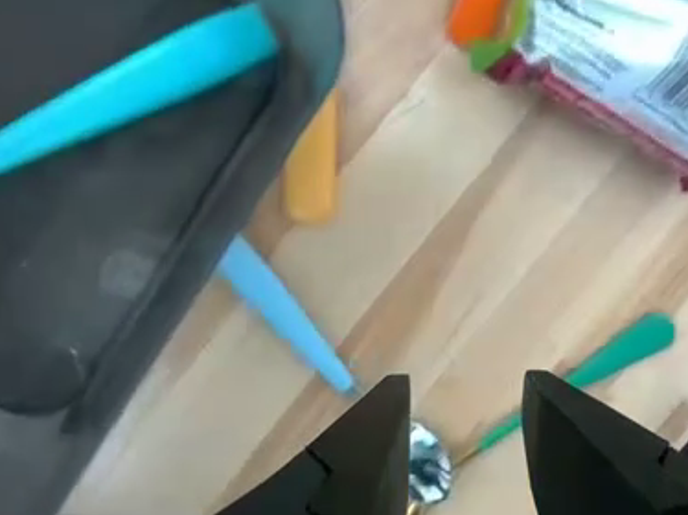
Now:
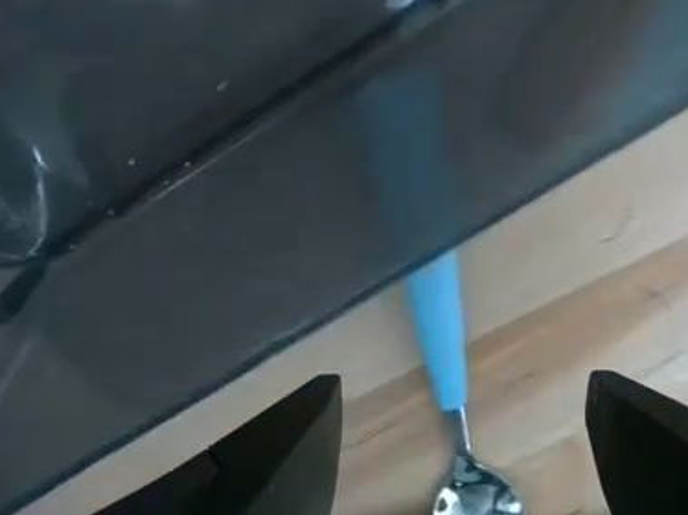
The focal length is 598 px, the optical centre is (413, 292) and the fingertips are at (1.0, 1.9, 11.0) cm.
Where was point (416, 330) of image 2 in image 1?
[297, 352]
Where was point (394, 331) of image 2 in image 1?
[285, 358]
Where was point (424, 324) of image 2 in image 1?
[300, 347]
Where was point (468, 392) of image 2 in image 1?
[353, 376]
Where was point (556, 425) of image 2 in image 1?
[428, 373]
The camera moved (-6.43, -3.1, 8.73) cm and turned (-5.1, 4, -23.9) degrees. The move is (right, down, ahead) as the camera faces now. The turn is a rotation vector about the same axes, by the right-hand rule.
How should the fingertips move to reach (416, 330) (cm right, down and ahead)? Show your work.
Same point in image 1: (297, 352)
Lens distortion: small
With the camera's turn undone = (297, 352) rotated by (5.1, -4, 23.9) degrees = (251, 239)
Shift in x = 251 - 416 = -165 px
Pixels from centre = 251 - 413 = -162 px
Depth = (focal length * move right - pixels from centre * move ahead) / shift = (598 * (-6.43) - (-162) * 8.73) / (-165) = (-3845.14 - (-1414.26)) / (-165) = -2430.88 / (-165) = 14.7 cm
Right of the camera = (x - centre x) * depth / focal length = (416 - 413) * 14.7 / 598 = 0.1 cm
Down from the camera = (y - centre y) * depth / focal length = (330 - 292) * 14.7 / 598 = 0.9 cm
Offset = (right, down, depth) - fingertips = (0.1, 0.9, 14.7) - (1.0, 1.9, 11.0) = (-0.9, -1.0, 3.7) cm
Would closing now pinch that exact spot? no
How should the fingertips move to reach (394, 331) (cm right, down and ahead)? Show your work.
Same point in image 1: (285, 358)
Lens distortion: small
With the camera's turn undone = (285, 358) rotated by (5.1, -4, 23.9) degrees = (237, 240)
Shift in x = 237 - 394 = -157 px
Pixels from centre = 237 - 413 = -176 px
Depth = (focal length * move right - pixels from centre * move ahead) / shift = (598 * (-6.43) - (-176) * 8.73) / (-157) = (-3845.14 - (-1536.48)) / (-157) = -2308.66 / (-157) = 14.7 cm
Right of the camera = (x - centre x) * depth / focal length = (394 - 413) * 14.7 / 598 = -0.5 cm
Down from the camera = (y - centre y) * depth / focal length = (331 - 292) * 14.7 / 598 = 1.0 cm
Offset = (right, down, depth) - fingertips = (-0.5, 1.0, 14.7) - (1.0, 1.9, 11.0) = (-1.5, -0.9, 3.7) cm
Would closing now pinch that exact spot? no
